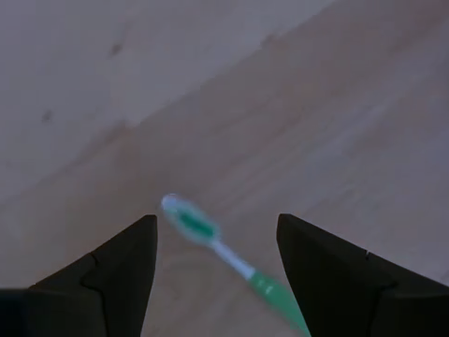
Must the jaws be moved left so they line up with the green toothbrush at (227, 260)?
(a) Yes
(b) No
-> b
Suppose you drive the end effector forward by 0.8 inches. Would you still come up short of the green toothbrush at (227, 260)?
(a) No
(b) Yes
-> b
